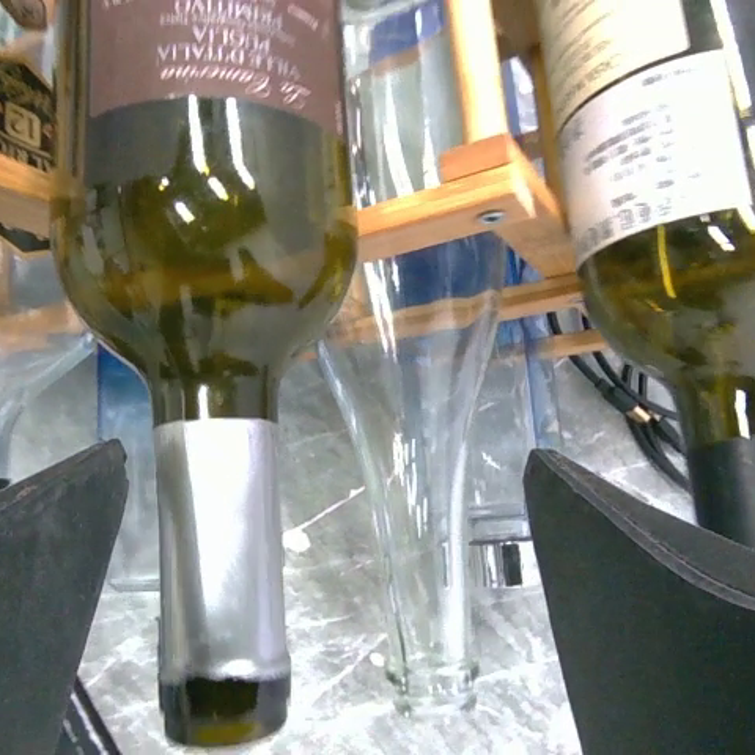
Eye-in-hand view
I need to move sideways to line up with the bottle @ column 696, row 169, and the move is 0.097 meters to the right.
